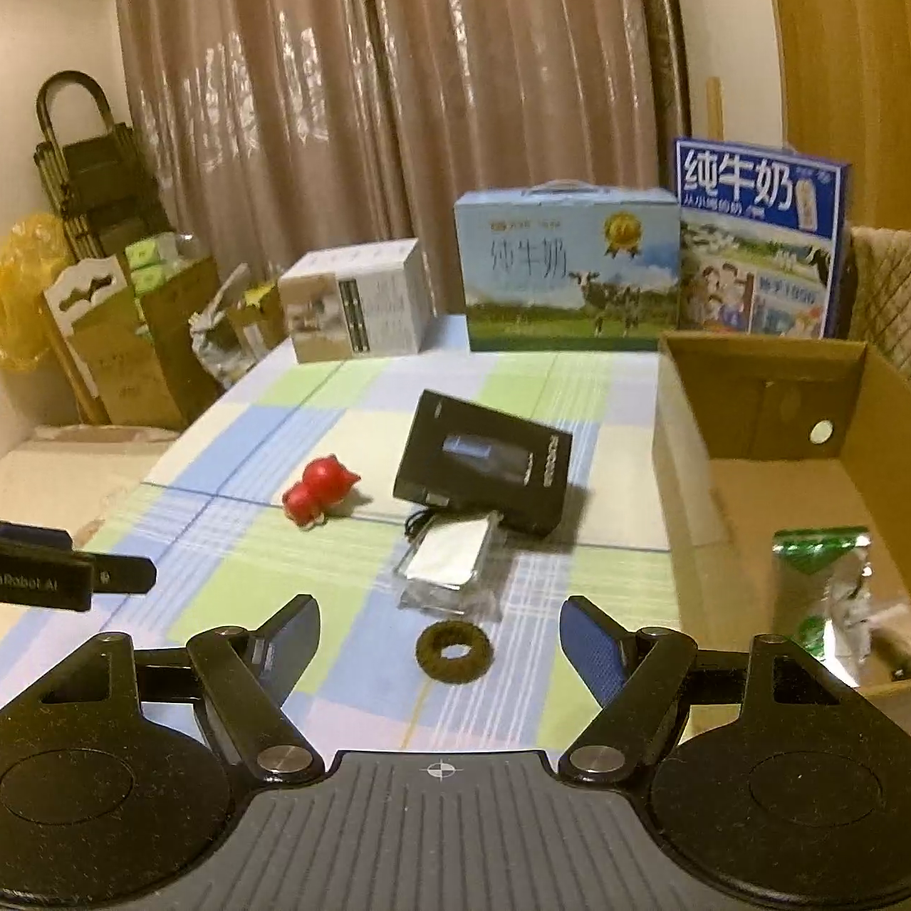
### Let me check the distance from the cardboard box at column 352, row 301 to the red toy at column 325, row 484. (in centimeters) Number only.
32.0

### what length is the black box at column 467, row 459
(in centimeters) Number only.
12.5

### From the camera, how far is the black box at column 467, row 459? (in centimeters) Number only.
39.2

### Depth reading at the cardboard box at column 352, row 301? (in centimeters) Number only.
67.2

